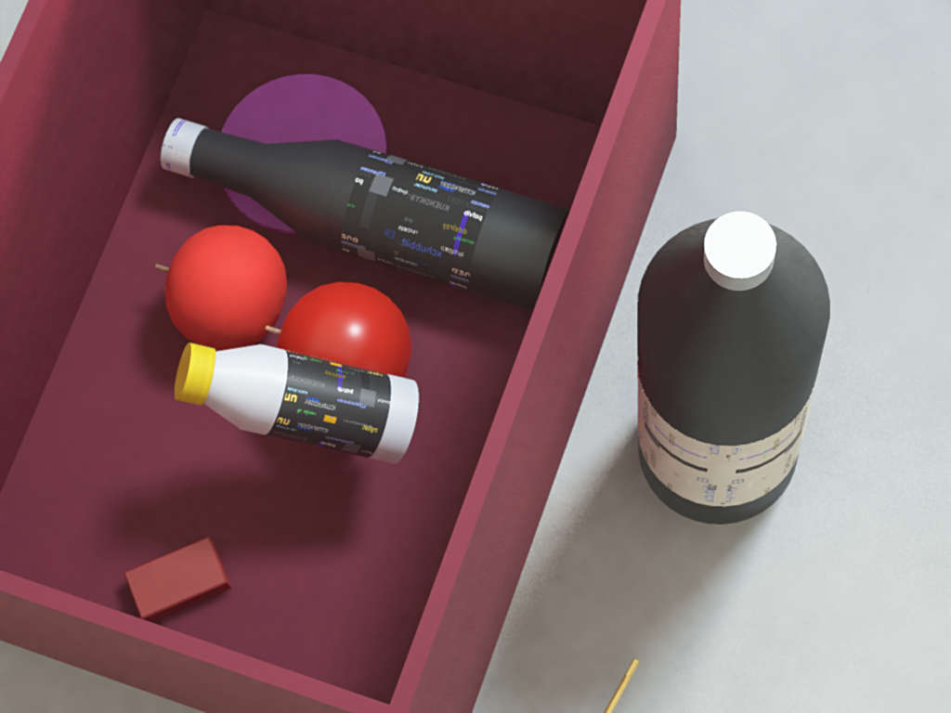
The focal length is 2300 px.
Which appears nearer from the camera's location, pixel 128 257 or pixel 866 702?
pixel 866 702

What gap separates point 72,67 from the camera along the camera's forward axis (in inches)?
47.23

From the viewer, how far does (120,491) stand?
1284 millimetres

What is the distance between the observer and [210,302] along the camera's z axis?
4.089 ft

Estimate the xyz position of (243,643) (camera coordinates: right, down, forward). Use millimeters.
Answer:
(-126, 156, 1252)

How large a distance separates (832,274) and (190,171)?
36.7 centimetres

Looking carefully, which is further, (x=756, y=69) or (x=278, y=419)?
(x=756, y=69)

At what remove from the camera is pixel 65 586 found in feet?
4.163

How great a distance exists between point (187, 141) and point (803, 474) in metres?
0.391

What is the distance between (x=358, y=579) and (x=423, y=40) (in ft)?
1.008

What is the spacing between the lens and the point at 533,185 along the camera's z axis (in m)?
1.324

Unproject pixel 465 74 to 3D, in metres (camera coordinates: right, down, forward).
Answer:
(-0.006, -0.163, 1.331)

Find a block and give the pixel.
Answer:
[177,580]

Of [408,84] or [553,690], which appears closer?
[553,690]

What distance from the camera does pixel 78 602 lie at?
104.1 cm

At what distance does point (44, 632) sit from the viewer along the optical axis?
1.150m

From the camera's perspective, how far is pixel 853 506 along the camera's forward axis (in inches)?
49.42

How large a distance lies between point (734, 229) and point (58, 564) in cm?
48.1
